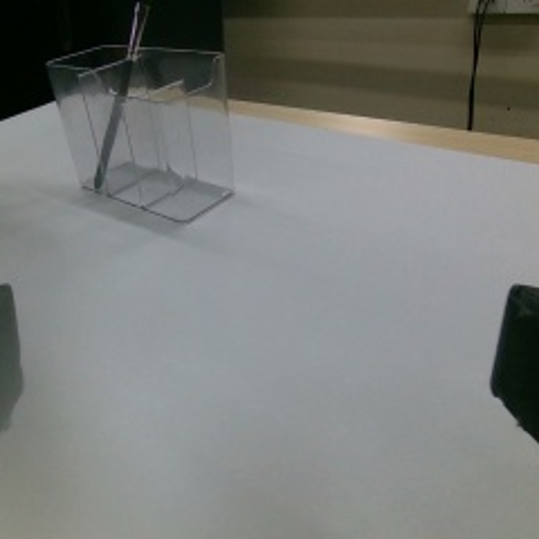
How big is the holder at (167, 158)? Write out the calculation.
Real size ≈ 12.1 cm
Opposite edges: (134, 51), (149, 212)
Apparent size = √((149 − 134)² + (212 − 51)²) = 162 px
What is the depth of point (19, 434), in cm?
20.7
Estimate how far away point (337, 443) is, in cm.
18.6
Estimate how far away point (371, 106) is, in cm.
150.5
